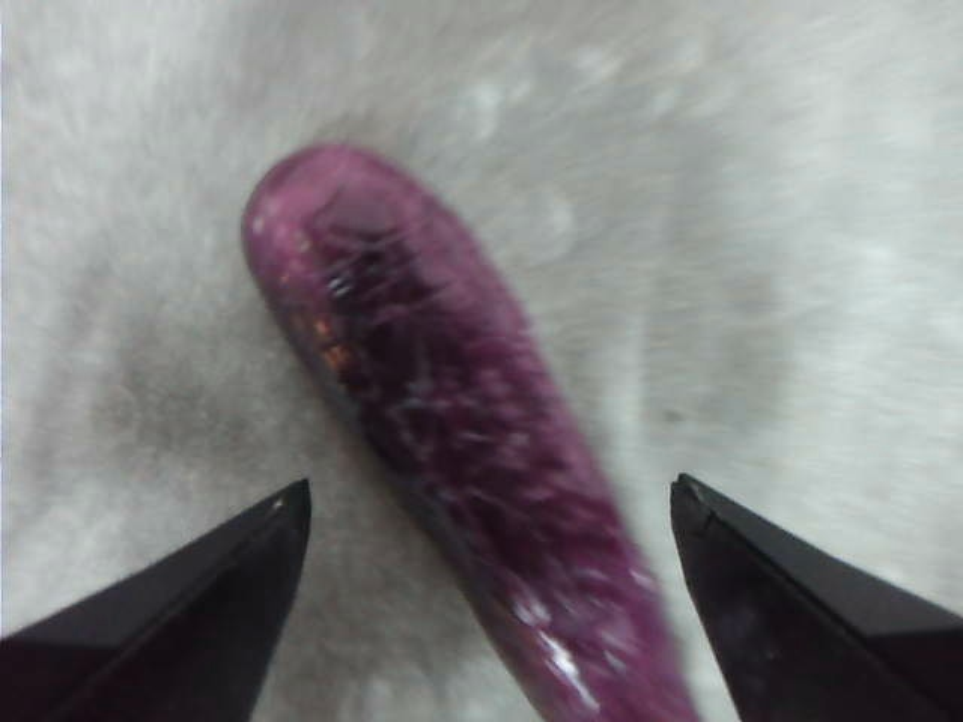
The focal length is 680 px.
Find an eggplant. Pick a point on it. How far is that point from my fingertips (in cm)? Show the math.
Where the fingertips would meet: pixel (492, 500), depth ≈ 13.3 cm
Eggplant: pixel (452, 436), depth ≈ 13.0 cm
Ahead = object depth - fingertip depth = 13.0 - 13.3 = -0.3 cm
Right of the fingertips ≈ -0.8 cm
Down from the fingertips ≈ -1.3 cm
Total distance = √(ahead² + right² + down²) = √((-0.3)² + (-0.8)² + (-1.3)²) = 1.6 cm
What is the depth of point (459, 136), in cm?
17.2
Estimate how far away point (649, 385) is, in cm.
18.0
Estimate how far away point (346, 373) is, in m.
0.131
